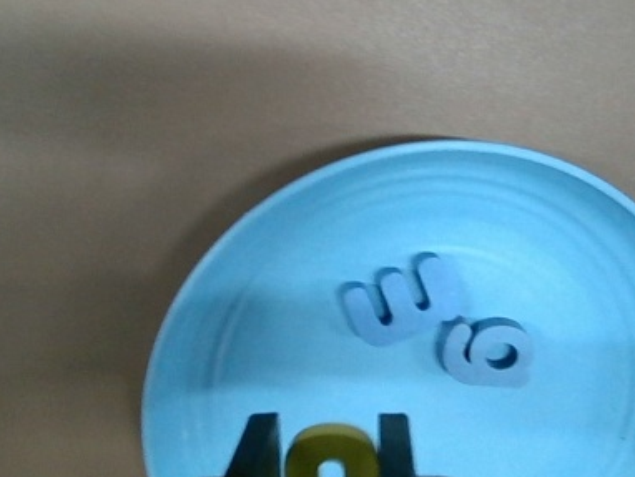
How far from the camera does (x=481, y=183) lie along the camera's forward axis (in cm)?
20.9

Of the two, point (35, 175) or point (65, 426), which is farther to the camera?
point (65, 426)

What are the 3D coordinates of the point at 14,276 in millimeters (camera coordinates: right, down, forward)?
(-103, 13, 228)

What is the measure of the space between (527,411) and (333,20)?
15.7 cm

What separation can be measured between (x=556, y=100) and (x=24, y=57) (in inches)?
6.91

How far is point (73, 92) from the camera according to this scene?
0.698 feet

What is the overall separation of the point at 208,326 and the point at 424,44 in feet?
0.387

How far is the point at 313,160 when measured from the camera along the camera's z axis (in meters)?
0.219

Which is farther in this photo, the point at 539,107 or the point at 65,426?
the point at 65,426

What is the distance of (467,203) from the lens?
0.213 meters

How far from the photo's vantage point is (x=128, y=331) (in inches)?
9.21

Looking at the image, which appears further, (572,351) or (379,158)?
(572,351)

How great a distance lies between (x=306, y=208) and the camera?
20.6cm

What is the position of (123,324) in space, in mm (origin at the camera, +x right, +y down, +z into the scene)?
(-67, 30, 233)

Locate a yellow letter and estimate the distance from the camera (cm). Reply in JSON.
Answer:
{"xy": [329, 442], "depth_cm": 15.0}

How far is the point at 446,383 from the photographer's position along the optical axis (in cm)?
23.4

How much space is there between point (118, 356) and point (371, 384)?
0.090 meters

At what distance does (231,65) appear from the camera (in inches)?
8.29
